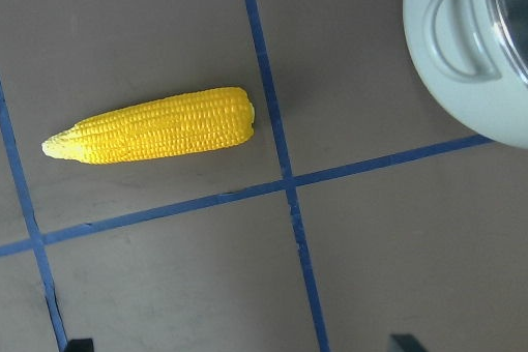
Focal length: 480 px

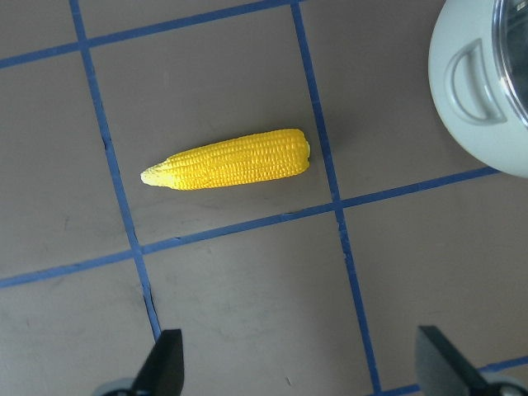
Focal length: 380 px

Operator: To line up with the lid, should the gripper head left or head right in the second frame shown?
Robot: Right.
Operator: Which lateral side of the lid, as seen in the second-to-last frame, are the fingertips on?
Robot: Left.
